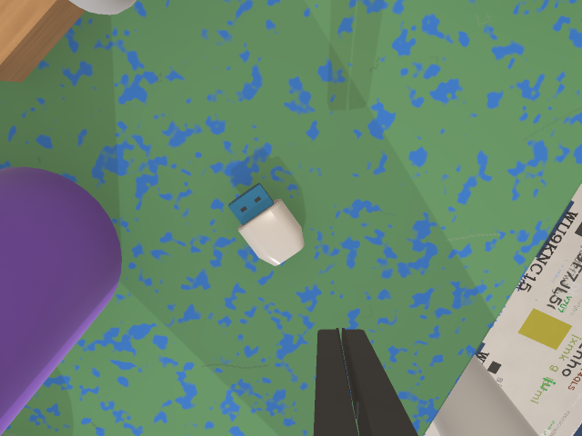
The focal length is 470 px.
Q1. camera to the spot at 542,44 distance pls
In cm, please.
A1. Looks like 17 centimetres.

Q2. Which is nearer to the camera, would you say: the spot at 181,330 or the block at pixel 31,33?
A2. The block at pixel 31,33.

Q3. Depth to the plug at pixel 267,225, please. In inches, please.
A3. Roughly 7 inches.

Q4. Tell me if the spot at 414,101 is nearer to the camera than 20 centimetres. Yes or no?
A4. Yes

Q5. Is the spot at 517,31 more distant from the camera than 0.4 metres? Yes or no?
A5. No

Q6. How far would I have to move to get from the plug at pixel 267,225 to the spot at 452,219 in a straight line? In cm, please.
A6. Around 7 centimetres.

